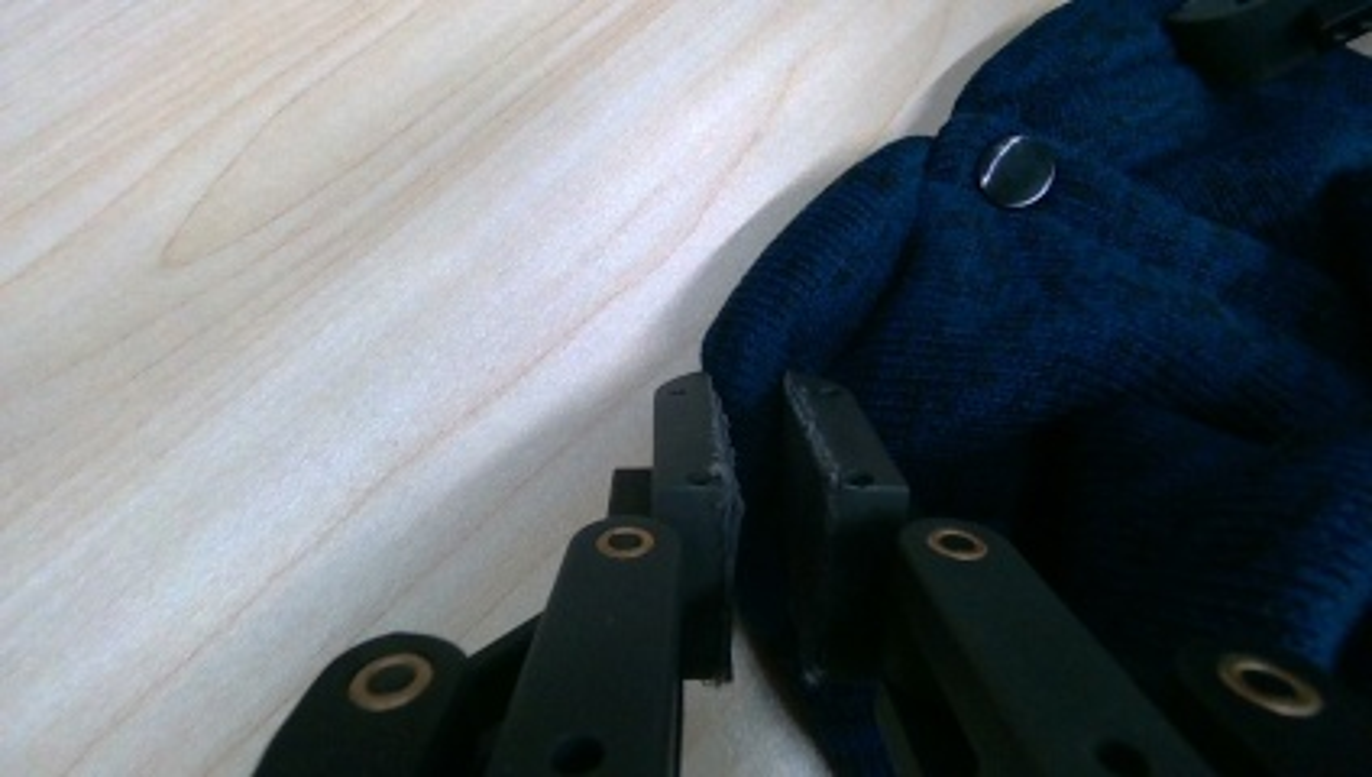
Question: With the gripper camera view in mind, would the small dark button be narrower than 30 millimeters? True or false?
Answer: true

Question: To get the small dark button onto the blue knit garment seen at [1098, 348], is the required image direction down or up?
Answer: down

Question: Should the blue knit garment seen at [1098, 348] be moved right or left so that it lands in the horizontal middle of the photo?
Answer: left

